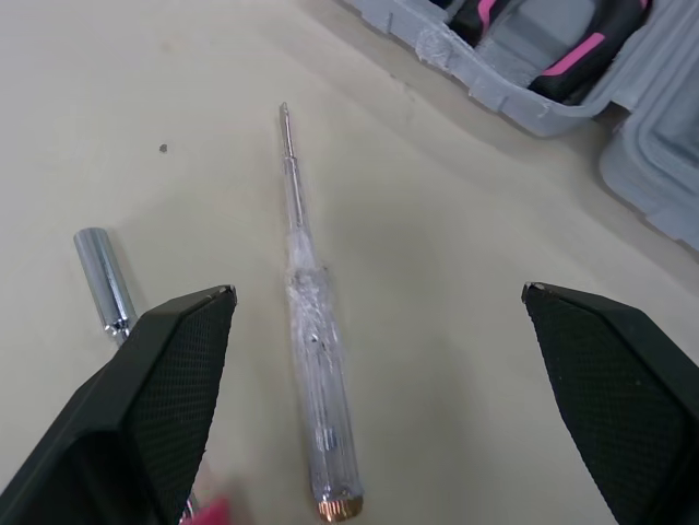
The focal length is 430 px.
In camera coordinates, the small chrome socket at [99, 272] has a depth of 13.5 centimeters.
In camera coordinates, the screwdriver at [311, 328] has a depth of 13.4 centimeters.
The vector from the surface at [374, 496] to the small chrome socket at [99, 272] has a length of 10.8 centimeters.
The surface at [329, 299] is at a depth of 13.7 centimeters.
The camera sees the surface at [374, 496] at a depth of 12.0 centimeters.
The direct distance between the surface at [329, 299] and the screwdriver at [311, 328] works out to 1.1 centimeters.
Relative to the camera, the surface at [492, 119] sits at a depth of 15.8 centimeters.
